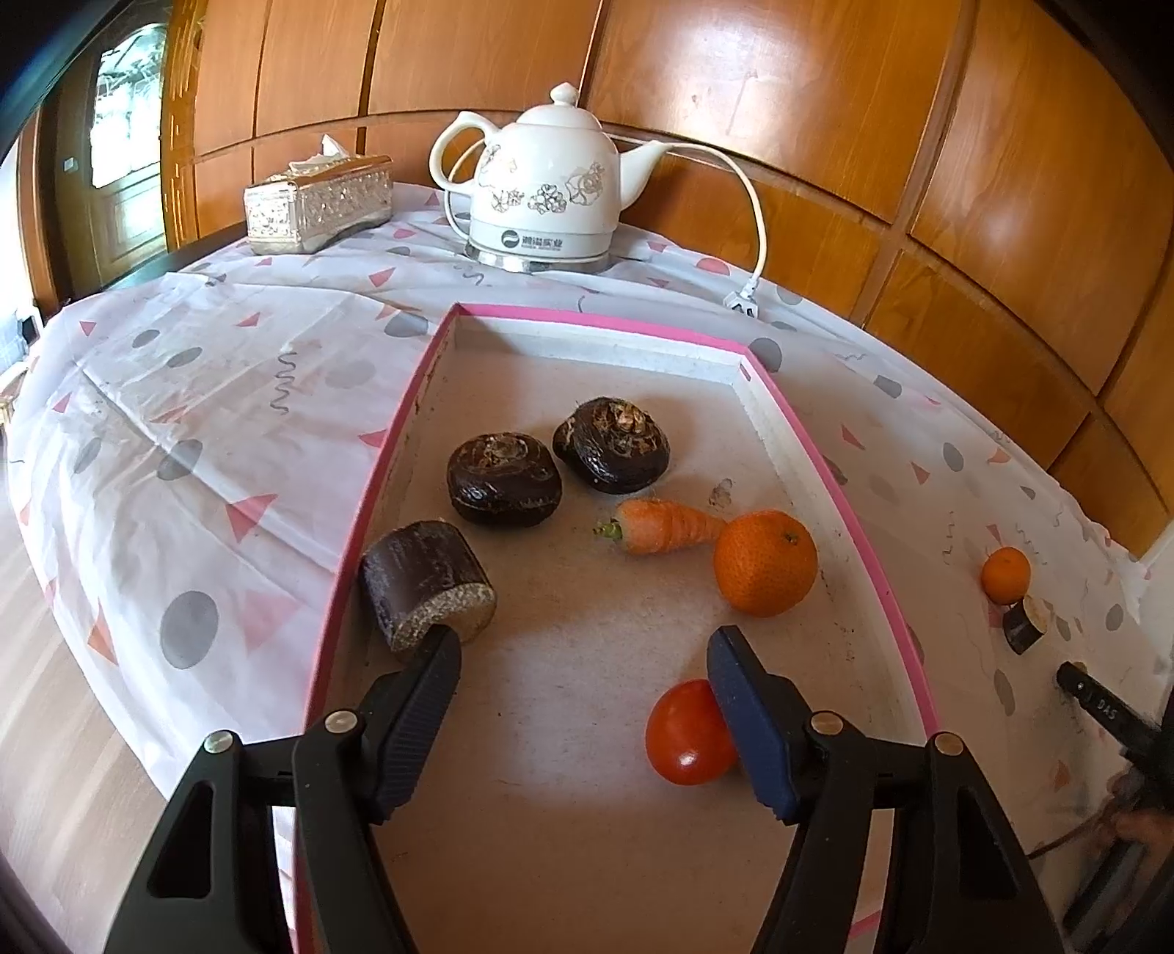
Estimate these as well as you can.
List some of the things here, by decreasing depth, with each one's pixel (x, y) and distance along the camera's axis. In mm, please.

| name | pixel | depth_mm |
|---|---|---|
| kettle base | [508, 262] | 370 |
| tissue box | [296, 211] | 325 |
| white electric kettle | [549, 188] | 312 |
| dark purple cylindrical chunk | [612, 444] | 177 |
| orange carrot piece | [643, 526] | 156 |
| dark purple cylindrical chunk | [505, 479] | 153 |
| dark purple cylindrical chunk | [420, 575] | 109 |
| red tomato | [688, 740] | 104 |
| white tray with pink rim | [538, 818] | 102 |

